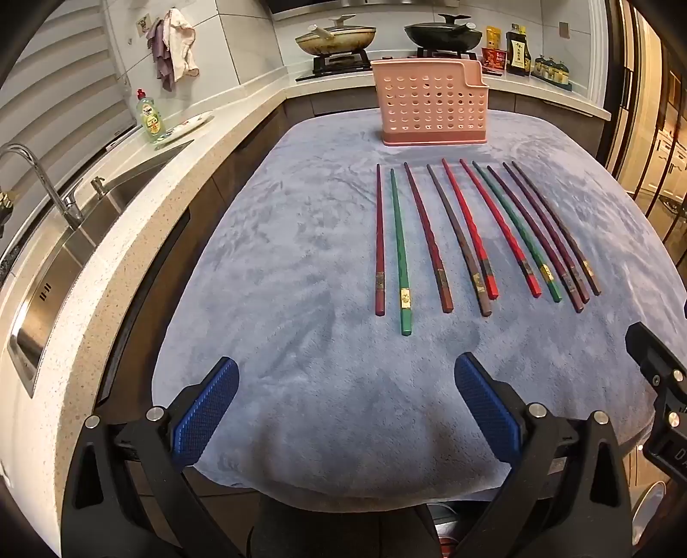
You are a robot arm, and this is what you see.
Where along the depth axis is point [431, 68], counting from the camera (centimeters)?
That's 27.4 centimeters.
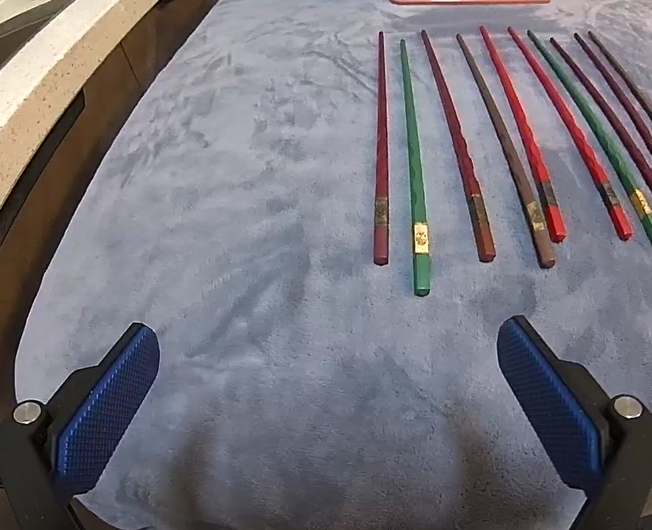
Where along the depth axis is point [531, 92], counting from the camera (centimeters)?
That's 26.0 centimeters.
